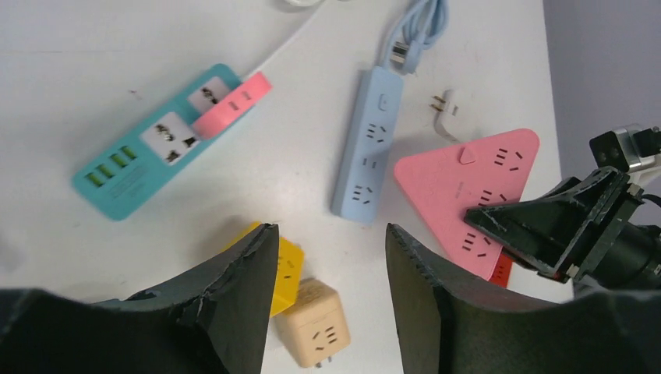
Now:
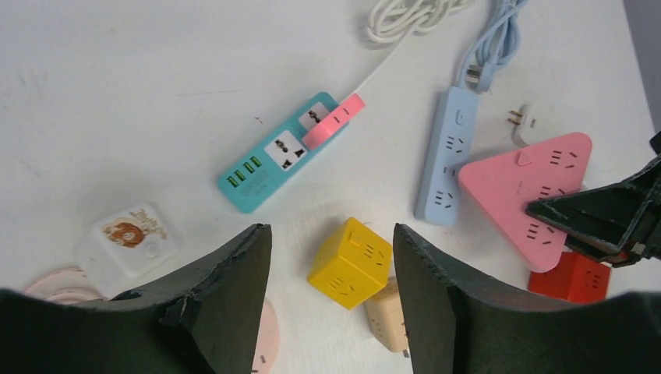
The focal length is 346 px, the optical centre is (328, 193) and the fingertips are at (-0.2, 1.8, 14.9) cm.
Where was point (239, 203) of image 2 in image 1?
[106, 208]
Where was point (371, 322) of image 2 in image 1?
[281, 333]
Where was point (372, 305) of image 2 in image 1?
[281, 318]
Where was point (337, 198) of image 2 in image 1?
[239, 193]
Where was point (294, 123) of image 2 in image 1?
[182, 102]
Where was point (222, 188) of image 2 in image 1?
[80, 189]
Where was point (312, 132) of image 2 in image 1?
[205, 117]
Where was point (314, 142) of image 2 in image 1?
[207, 131]
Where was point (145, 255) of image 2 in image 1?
out of view
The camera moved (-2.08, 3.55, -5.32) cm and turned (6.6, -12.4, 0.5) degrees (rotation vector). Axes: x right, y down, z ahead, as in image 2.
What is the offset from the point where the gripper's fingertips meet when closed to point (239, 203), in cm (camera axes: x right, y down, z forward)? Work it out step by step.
In image 1: (106, 208)
Lens distortion: small
Without the rotation = (106, 208) rotated by (-6.6, 12.4, -0.5) degrees = (199, 246)
Disparity in y = 246 − 203 = 43 px
Pixels from centre = 246 − 193 = 53 px
Depth = (focal length × move down − pixels from centre × move ahead) / disparity = (346 × 3.55 − 53 × (-5.32)) / 43 = (1228.3 − (-281.96)) / 43 = 1510.26 / 43 = 35.1 cm
Right of the camera = (x − centre x) × depth / focal length = (239 − 328) × 35.1 / 346 = -9.0 cm
Down from the camera = (y − centre y) × depth / focal length = (203 − 193) × 35.1 / 346 = 1.0 cm
Offset = (right, down, depth) − fingertips = (-9.0, 1.0, 35.1) − (-0.2, 1.8, 14.9) = (-8.8, -0.8, 20.2) cm
Between the fingers? no
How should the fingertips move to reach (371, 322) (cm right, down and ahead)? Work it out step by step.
In image 1: (281, 333)
Lens distortion: small
Without the rotation = (281, 333) rotated by (-6.6, 12.4, -0.5) degrees = (357, 381)
Disparity in y = 381 − 322 = 59 px
Pixels from centre = 381 − 193 = 188 px
Depth = (focal length × move down − pixels from centre × move ahead) / disparity = (346 × 3.55 − 188 × (-5.32)) / 59 = (1228.3 − (-1000.16)) / 59 = 2228.46 / 59 = 37.8 cm
Right of the camera = (x − centre x) × depth / focal length = (371 − 328) × 37.8 / 346 = 4.7 cm
Down from the camera = (y − centre y) × depth / focal length = (322 − 193) × 37.8 / 346 = 14.1 cm
Offset = (right, down, depth) − fingertips = (4.7, 14.1, 37.8) − (-0.2, 1.8, 14.9) = (4.9, 12.3, 22.9) cm
Between the fingers? no
